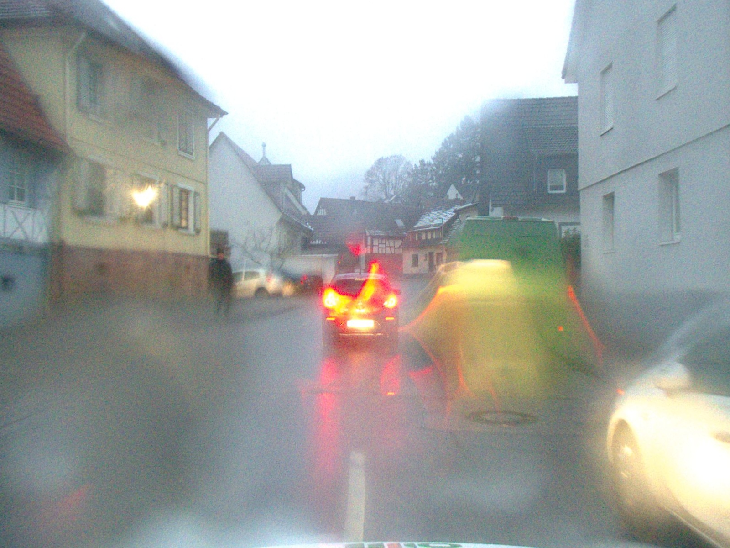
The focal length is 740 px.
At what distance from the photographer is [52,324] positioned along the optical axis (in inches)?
760

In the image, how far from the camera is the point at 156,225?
2531 cm

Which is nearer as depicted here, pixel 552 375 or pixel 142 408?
pixel 142 408

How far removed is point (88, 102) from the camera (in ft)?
68.6

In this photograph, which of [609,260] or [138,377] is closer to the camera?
[138,377]

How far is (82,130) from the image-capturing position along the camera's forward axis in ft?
68.0

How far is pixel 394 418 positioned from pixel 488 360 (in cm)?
535

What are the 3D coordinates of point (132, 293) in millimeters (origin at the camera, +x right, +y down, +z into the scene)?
(-7339, 589, 23221)

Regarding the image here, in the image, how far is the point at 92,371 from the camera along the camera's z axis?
1078 centimetres

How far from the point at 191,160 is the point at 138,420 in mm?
21583

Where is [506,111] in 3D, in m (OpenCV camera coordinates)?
(7.67, -8.39, 39.92)

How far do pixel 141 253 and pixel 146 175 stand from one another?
251 centimetres

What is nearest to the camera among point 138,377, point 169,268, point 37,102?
point 138,377

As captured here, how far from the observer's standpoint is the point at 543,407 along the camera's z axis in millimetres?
8623

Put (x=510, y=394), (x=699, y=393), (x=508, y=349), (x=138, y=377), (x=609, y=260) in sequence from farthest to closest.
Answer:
(x=609, y=260) → (x=508, y=349) → (x=138, y=377) → (x=510, y=394) → (x=699, y=393)

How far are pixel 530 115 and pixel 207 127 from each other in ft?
60.3

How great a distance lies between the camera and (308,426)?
748 cm

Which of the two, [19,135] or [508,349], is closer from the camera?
[508,349]

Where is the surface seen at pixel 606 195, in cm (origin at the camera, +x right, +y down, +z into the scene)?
(560, -173, 1709)

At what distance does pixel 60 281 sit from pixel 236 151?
92.9 feet

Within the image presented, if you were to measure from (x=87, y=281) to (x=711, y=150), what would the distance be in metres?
16.2

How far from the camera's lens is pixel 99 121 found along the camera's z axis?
2155 cm

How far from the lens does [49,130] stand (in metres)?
19.5
